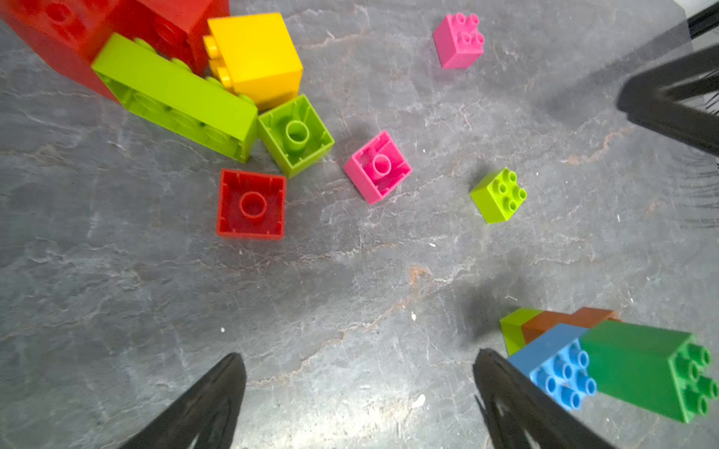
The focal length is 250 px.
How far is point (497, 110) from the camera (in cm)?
24.5
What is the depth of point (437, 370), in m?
0.18
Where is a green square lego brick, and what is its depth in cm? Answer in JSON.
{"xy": [498, 195], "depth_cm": 20.1}
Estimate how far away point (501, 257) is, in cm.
22.2
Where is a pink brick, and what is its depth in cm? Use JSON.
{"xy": [458, 38], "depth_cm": 20.8}
